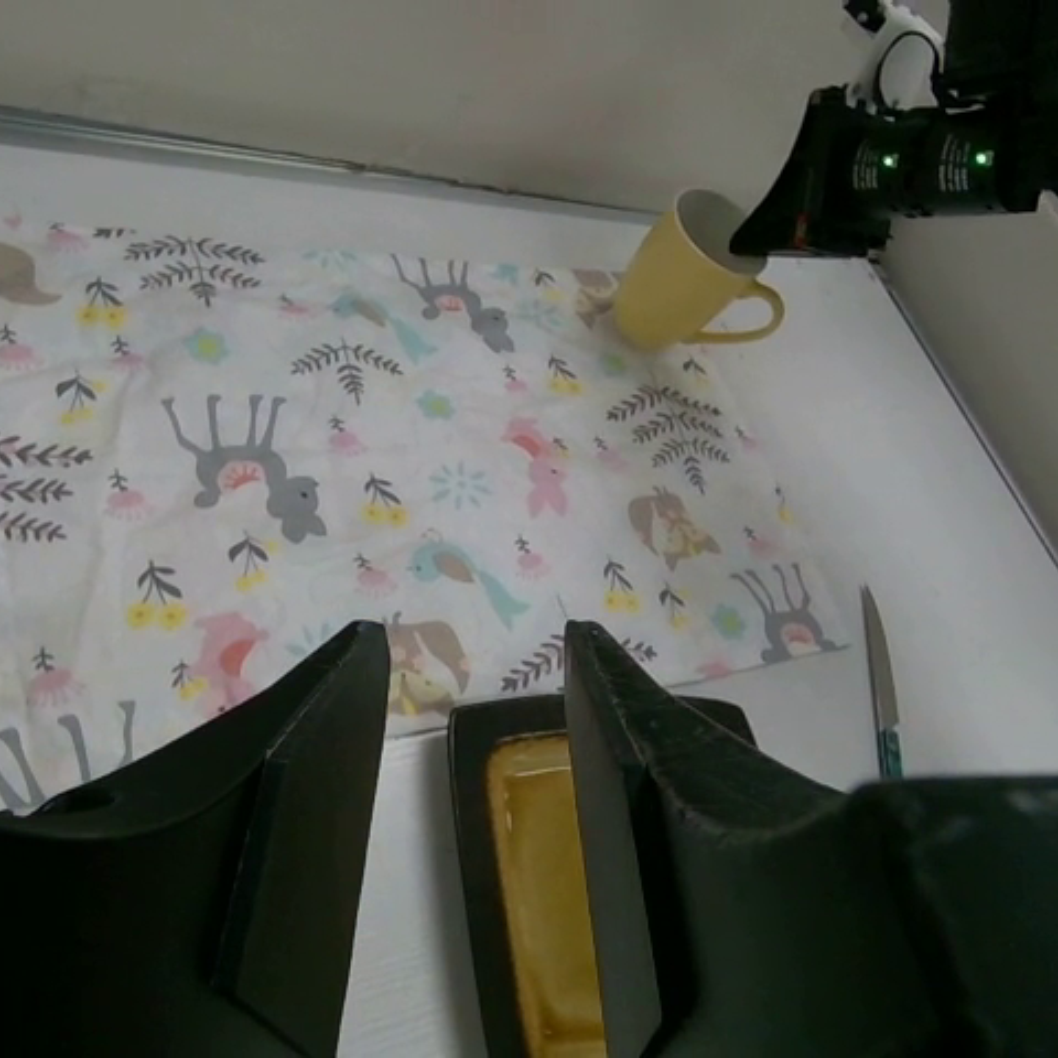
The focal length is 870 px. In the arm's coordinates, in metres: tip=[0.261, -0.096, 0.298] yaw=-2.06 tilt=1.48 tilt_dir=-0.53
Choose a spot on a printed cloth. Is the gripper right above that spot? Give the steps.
Printed cloth: at (217, 450)
Going straight down, the gripper lands at: (239, 916)
Error right in the picture ≈ -0.051 m
Error up in the picture ≈ 0.240 m
Picture right, in the arm's axes = (cos(yaw), sin(yaw)) = (cos(-2.06), sin(-2.06)) = (-0.470, -0.883)
Picture up, in the arm's axes = (-sin(yaw), cos(yaw)) = (0.883, -0.470)
Move = error right × picture right + error up × picture up = -0.051 × (-0.470, -0.883) + 0.240 × (0.883, -0.470) = (0.236, -0.068) m
New position = tip + move = (0.261, -0.096) + (0.236, -0.068) = (0.497, -0.164) m
Distance to move = √(0.236² + (-0.068)²) = 0.246 m
Lined up (within 0.02 m)? 0.246 ≥ 0.02, so no
